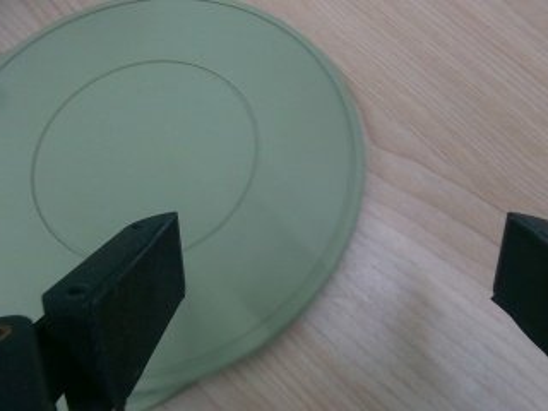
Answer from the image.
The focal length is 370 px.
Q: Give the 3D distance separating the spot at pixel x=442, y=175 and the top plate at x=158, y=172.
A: Roughly 11.2 cm.
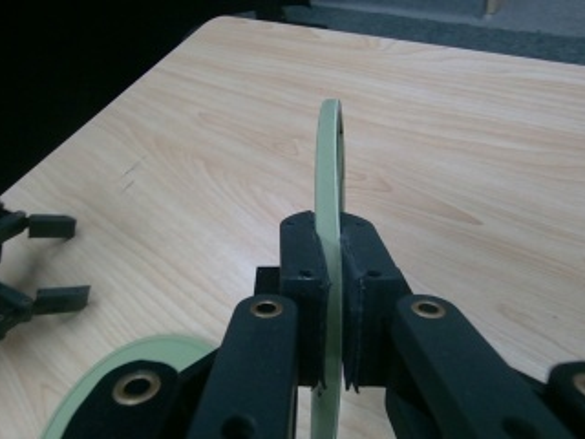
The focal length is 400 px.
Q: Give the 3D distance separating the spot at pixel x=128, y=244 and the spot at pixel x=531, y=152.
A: Roughly 34.8 cm.
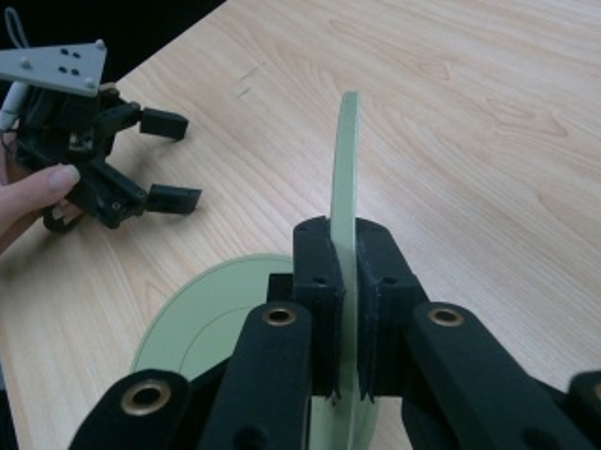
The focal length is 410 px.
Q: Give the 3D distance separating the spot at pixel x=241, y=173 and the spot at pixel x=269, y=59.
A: Roughly 14.4 cm.
